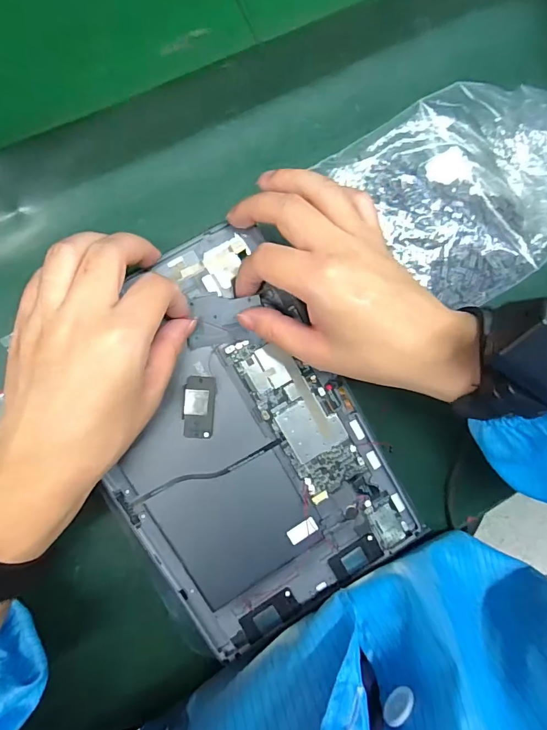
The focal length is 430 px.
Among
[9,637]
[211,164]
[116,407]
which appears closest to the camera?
[116,407]

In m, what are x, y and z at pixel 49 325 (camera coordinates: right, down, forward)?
(-0.104, -0.018, 0.200)

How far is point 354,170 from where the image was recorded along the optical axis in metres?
0.309

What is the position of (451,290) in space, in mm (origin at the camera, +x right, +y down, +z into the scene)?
(133, -56, 322)

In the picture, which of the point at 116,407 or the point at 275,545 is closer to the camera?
the point at 116,407

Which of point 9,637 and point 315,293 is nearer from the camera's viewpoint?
point 315,293

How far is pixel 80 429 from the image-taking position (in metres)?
0.200

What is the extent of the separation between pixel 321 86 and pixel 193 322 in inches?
8.04

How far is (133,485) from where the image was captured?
0.920 ft

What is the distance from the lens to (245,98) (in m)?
0.302

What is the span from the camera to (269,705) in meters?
0.231

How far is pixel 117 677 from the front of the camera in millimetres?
315

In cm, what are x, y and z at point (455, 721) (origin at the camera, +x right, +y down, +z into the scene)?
(8.3, 16.1, 19.6)

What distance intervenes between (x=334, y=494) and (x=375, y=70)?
0.315m

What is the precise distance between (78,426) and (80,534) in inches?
5.50

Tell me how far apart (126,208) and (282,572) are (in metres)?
0.271

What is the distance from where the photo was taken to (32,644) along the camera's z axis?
0.244 m

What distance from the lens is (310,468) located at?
297 millimetres

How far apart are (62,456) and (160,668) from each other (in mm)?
212

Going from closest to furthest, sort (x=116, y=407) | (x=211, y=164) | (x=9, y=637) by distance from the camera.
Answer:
(x=116, y=407)
(x=9, y=637)
(x=211, y=164)

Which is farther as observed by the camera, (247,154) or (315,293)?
(247,154)

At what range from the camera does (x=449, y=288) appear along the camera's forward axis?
0.322 m

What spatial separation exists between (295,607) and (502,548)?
110.0cm
